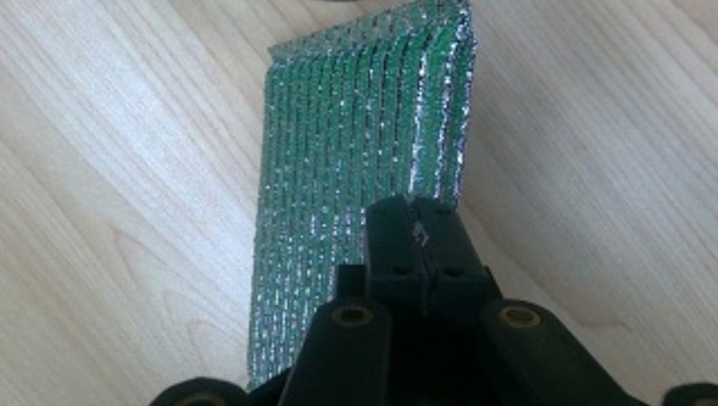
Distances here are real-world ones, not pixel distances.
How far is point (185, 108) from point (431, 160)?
4.49 inches

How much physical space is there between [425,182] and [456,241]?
0.028 meters

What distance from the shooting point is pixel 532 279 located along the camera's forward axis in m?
0.185

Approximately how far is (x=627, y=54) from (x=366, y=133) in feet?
0.362

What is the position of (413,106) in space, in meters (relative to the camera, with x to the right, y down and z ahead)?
(0.013, -0.023, 0.116)

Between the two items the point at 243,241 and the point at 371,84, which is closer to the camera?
the point at 371,84

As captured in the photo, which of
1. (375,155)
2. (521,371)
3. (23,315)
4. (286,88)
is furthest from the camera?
(23,315)

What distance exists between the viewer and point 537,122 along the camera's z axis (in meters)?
0.181

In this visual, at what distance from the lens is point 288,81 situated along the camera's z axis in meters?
0.171

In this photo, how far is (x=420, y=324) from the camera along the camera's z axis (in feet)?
0.261

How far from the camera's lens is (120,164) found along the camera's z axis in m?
0.188

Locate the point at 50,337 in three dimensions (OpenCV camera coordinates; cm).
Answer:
(-12.5, 5.5, 19.4)

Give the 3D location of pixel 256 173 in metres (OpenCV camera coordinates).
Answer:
(-0.039, -0.011, 0.187)

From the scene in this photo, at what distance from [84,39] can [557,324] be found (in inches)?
7.62

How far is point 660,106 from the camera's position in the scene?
0.586 ft

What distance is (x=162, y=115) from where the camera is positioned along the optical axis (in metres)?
0.187

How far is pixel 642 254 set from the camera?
0.183 m

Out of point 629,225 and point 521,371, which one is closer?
point 521,371

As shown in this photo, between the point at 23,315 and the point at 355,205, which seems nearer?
the point at 355,205

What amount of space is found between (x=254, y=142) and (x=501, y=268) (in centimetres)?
10.5

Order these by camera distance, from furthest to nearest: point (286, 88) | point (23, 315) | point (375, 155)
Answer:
1. point (23, 315)
2. point (286, 88)
3. point (375, 155)

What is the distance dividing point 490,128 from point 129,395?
0.583ft

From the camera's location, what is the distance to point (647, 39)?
0.581 feet
